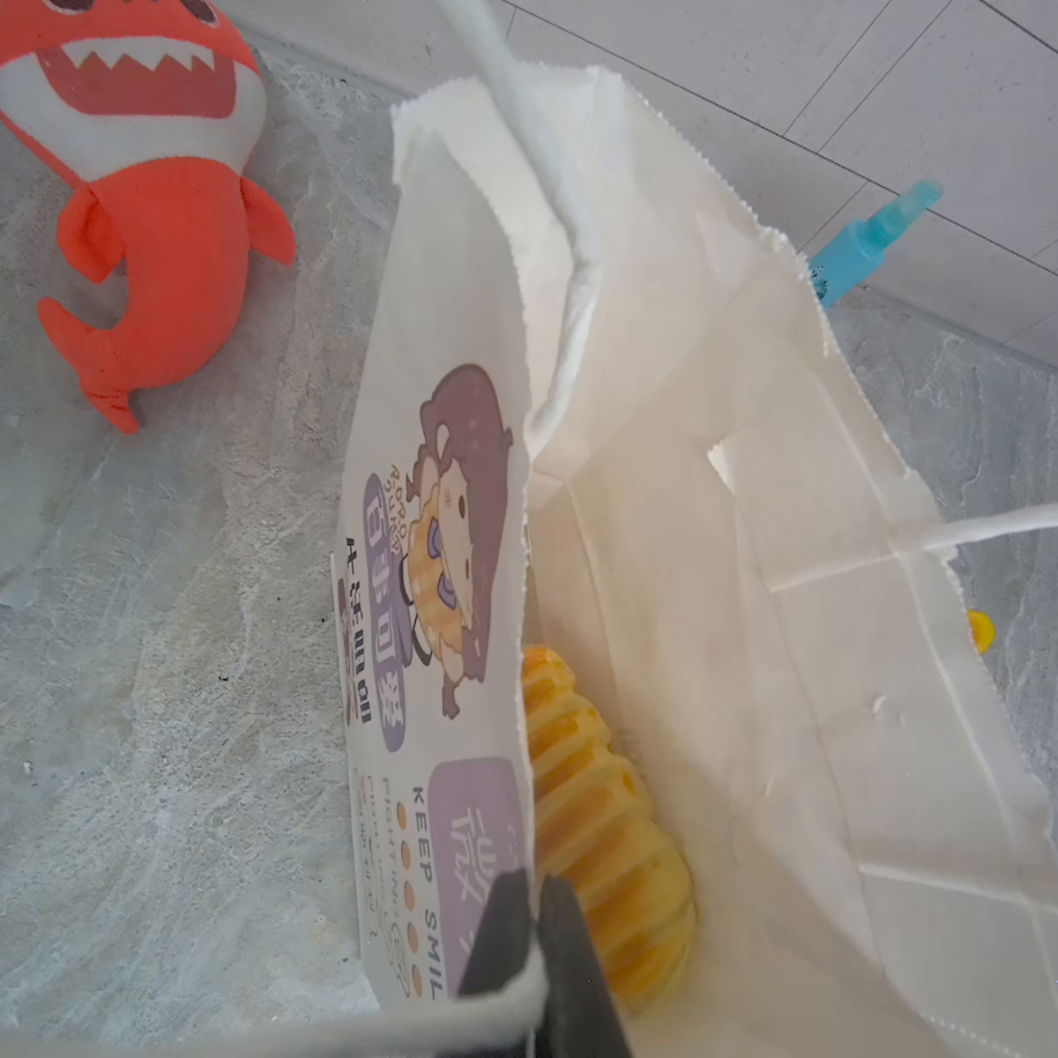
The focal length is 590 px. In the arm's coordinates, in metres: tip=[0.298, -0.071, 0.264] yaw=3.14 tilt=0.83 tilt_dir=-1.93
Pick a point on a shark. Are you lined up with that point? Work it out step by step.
Shark: pixel (142, 183)
Spot straight below the gripper: (448, 861)
Error right in the picture ≈ -0.126 m
Error up in the picture ≈ 0.275 m
Picture right, in the arm's axes = (cos(yaw), sin(yaw)) = (cos(3.14), sin(3.14)) = (-1.000, 0.002)
Picture up, in the arm's axes = (-sin(yaw), cos(yaw)) = (-0.002, -1.000)
Move = error right × picture right + error up × picture up = -0.126 × (-1.000, 0.002) + 0.275 × (-0.002, -1.000) = (0.125, -0.275) m
Goal = tip + move = (0.298, -0.071) + (0.125, -0.275) = (0.423, -0.346) m
Length of the move = √(0.125² + (-0.275)²) = 0.302 m
Lined up (within 0.02 m)? 0.302 ≥ 0.02, so no
